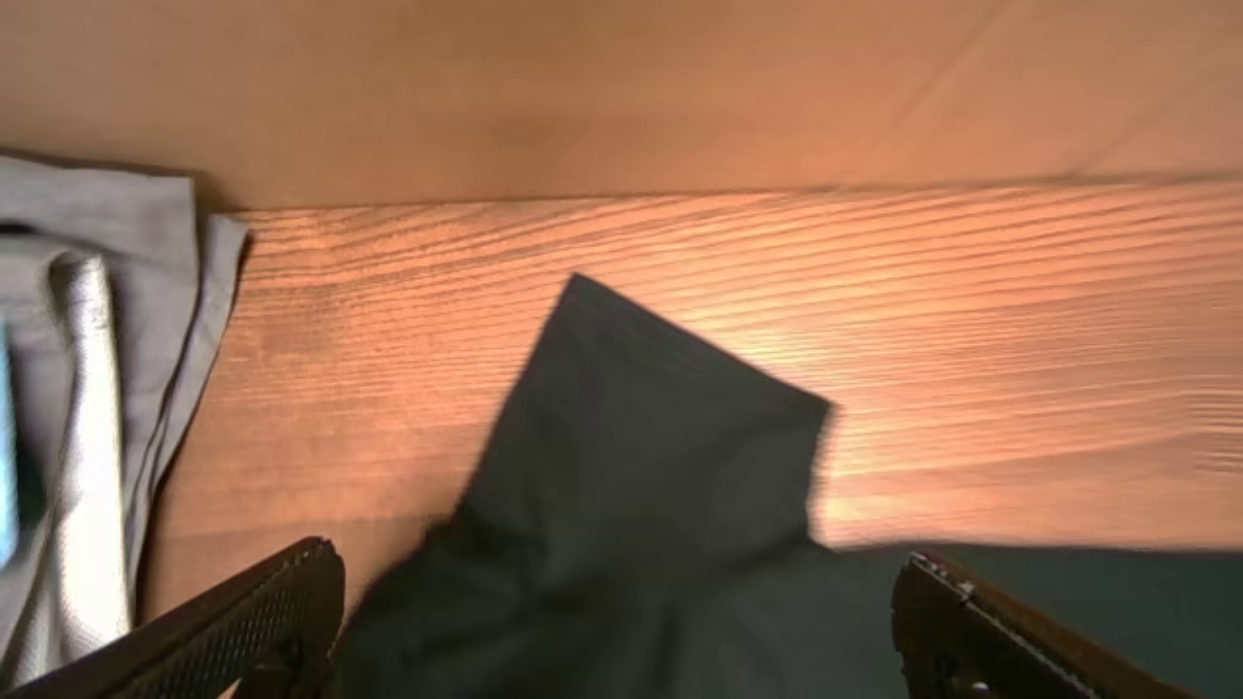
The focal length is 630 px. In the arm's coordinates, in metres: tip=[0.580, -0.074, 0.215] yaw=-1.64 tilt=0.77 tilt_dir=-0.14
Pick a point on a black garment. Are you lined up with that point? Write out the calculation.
Black garment: pixel (624, 573)
Going straight down, the gripper lands at: (586, 559)
Gap right in the image ≈ 0.018 m
Gap up in the image ≈ -0.006 m
Image right, in the arm's axes = (cos(yaw), sin(yaw)) = (cos(-1.64), sin(-1.64)) = (-0.069, -0.998)
Image up, in the arm's axes = (-sin(yaw), cos(yaw)) = (0.998, -0.069)
Move = gap right × image right + gap up × image up = 0.018 × (-0.069, -0.998) + (-0.006) × (0.998, -0.069) = (-0.007, -0.018) m
Target = tip + move = (0.580, -0.074) + (-0.007, -0.018) = (0.573, -0.092) m
Length of the move = √((-0.007)² + (-0.018)²) = 0.019 m
Lined up (within 0.02 m)? 0.019 < 0.02, so yes
